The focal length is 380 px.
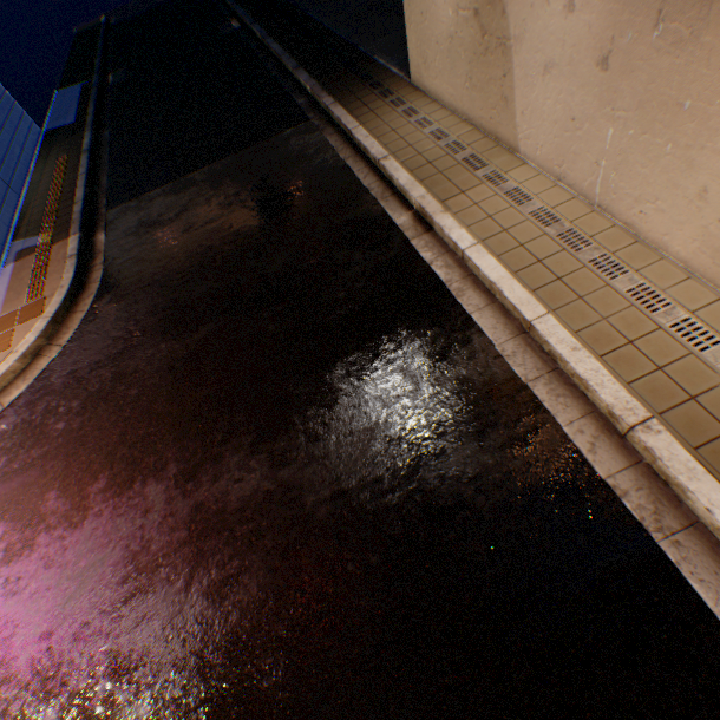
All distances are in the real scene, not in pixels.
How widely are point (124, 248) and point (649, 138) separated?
26.6ft

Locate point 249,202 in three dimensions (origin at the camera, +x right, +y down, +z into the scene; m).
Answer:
(-2.06, -2.94, 7.10)

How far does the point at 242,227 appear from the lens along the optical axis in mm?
6701

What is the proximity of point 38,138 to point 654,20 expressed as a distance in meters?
14.8

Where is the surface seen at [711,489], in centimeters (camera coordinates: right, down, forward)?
(268, 99, 288)

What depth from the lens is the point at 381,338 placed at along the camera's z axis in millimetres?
4653

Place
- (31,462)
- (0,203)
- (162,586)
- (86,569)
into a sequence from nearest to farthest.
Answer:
(162,586) → (86,569) → (31,462) → (0,203)

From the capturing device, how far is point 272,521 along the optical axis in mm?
3718

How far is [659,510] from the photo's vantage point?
3042mm

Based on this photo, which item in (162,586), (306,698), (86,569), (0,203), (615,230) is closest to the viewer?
(306,698)

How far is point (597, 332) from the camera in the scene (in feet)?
12.5

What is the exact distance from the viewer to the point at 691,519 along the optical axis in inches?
116

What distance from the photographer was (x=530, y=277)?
438cm

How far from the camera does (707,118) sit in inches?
127

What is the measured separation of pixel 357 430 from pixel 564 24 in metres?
4.86

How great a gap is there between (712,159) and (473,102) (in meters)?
3.88

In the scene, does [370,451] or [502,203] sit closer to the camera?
[370,451]

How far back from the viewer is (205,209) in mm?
7327

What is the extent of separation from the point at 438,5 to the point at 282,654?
8584mm

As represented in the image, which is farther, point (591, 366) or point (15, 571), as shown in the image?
point (15, 571)

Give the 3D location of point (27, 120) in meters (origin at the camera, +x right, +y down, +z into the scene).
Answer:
(-9.70, -6.96, 11.09)

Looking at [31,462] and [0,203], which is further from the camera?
[0,203]

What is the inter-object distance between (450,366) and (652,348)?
1.88 meters
